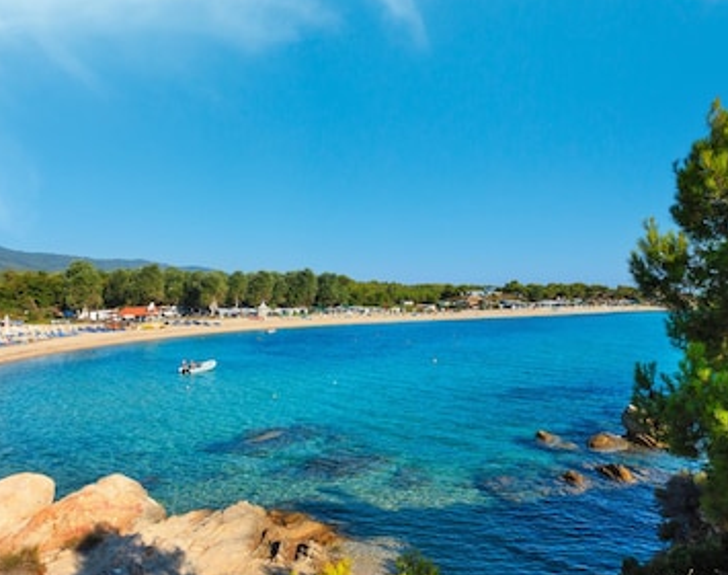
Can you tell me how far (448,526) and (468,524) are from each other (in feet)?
2.78

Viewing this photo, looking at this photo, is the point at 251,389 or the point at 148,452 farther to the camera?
the point at 251,389

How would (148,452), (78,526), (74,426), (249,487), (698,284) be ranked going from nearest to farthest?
(698,284) < (78,526) < (249,487) < (148,452) < (74,426)

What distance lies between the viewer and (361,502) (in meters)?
24.2

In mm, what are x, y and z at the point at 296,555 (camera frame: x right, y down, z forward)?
(-2266, 9063, 18417)

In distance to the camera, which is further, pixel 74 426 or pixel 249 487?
pixel 74 426

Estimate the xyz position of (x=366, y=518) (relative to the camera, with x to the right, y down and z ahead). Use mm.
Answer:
(93, 9460, 22409)

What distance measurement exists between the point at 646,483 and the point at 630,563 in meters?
15.5

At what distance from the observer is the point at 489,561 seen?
18.7 meters

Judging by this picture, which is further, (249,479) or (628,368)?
(628,368)

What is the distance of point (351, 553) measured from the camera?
19.1 meters

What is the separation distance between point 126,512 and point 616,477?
22.1 m

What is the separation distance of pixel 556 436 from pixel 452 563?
18.9m

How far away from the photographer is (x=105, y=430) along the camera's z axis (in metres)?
37.0

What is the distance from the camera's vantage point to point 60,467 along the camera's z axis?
29.0 metres

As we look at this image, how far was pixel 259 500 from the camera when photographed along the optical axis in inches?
967

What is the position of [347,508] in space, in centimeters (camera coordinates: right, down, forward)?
(-69, 948, 2356)

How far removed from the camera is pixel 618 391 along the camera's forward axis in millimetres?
52698

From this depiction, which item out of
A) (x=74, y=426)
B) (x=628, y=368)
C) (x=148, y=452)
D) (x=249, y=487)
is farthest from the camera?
(x=628, y=368)

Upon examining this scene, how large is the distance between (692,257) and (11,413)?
44.5m

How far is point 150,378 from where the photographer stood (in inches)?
2345

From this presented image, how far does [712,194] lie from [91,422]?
1552 inches

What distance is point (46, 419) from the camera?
39.3 metres
